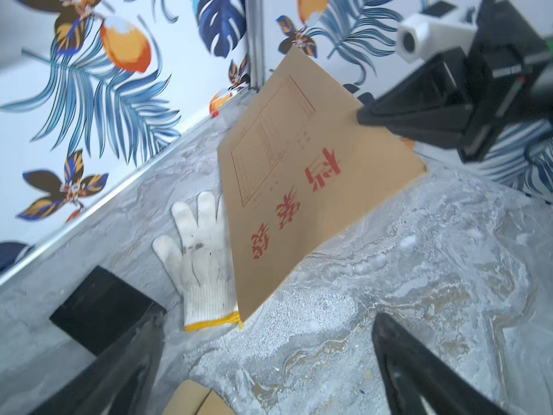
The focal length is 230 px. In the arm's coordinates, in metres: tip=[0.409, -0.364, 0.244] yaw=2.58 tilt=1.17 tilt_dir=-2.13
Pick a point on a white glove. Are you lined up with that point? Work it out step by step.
White glove: at (200, 273)
Going straight down, the gripper lands at: (269, 378)
Gap right in the image: about -0.099 m
Gap up in the image: about 0.114 m
Image right, in the arm's axes = (cos(yaw), sin(yaw)) = (cos(2.58), sin(2.58)) = (-0.846, 0.533)
Image up, in the arm's axes = (-sin(yaw), cos(yaw)) = (-0.533, -0.846)
Move = gap right * image right + gap up * image up = -0.099 * (-0.846, 0.533) + 0.114 * (-0.533, -0.846) = (0.023, -0.149) m
New position = tip + move = (0.409, -0.364) + (0.023, -0.149) = (0.432, -0.513) m
Distance to move = sqrt(0.023^2 + (-0.149)^2) = 0.151 m
Lined up (within 0.02 m)? 0.151 >= 0.02, so no
